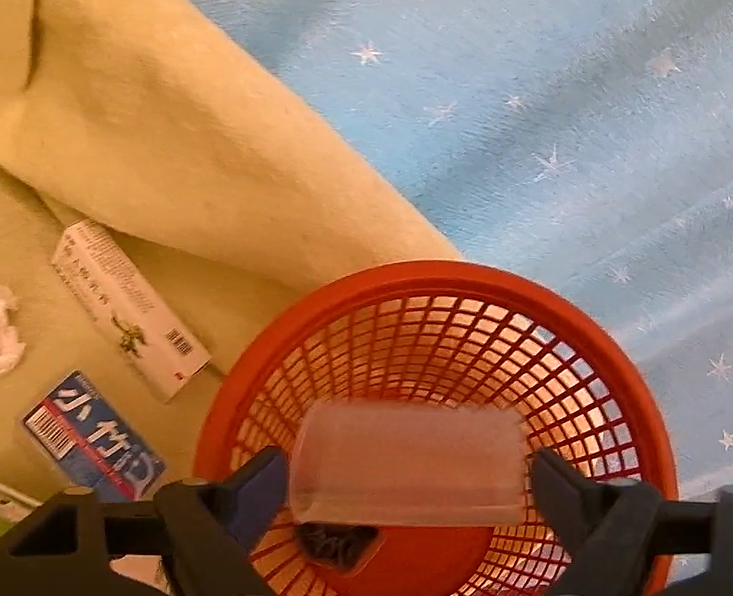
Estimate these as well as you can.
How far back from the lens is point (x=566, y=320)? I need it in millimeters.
200 millimeters
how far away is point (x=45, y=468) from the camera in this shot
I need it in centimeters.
23.6 centimeters
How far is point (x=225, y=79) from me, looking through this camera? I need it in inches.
9.3 inches
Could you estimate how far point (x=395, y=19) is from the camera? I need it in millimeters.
301 millimeters
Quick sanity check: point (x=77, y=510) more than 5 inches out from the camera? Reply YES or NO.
NO
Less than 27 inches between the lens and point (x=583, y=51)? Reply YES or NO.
YES
